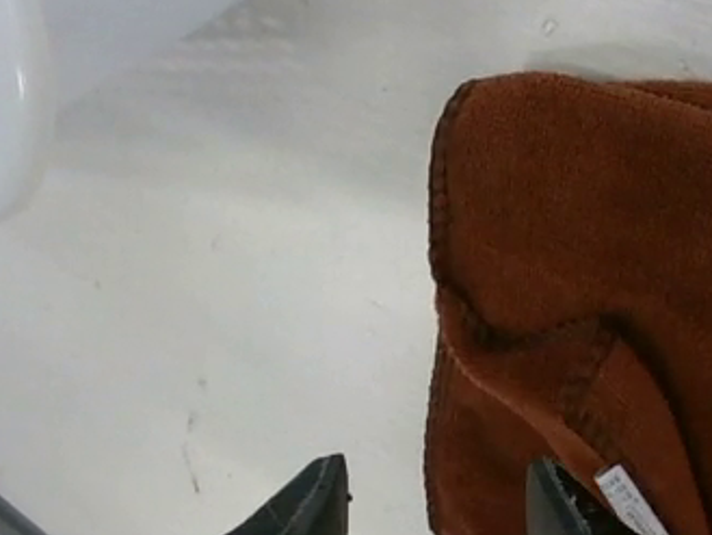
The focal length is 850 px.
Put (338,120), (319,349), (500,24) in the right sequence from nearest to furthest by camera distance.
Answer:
(500,24) → (338,120) → (319,349)

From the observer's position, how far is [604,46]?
18.9 cm

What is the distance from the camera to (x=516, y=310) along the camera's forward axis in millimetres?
205

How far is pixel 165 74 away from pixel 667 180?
0.557ft

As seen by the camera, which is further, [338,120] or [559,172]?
[338,120]

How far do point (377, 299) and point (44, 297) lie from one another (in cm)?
18.6

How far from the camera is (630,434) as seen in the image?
0.179 meters

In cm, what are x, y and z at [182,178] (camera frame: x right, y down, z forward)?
(-5.6, -2.8, 29.4)

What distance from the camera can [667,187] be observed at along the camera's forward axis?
17.5 centimetres

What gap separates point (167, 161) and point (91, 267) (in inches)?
2.92

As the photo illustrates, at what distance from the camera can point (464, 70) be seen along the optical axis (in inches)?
8.41

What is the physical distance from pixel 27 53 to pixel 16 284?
0.268 metres

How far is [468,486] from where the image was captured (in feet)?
0.744

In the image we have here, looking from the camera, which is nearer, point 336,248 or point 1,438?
point 336,248

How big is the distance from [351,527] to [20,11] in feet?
0.691

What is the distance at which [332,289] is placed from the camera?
26.6 centimetres

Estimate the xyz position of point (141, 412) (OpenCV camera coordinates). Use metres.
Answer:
(-0.089, 0.061, 0.361)

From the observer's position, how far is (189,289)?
0.312m

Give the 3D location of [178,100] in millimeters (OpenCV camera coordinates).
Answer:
(-55, -52, 283)

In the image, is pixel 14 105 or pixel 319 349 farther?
pixel 319 349

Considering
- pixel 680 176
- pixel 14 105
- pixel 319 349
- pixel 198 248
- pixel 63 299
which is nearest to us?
pixel 14 105

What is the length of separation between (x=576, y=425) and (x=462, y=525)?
2.51 inches

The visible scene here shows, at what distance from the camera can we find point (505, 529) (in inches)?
8.85
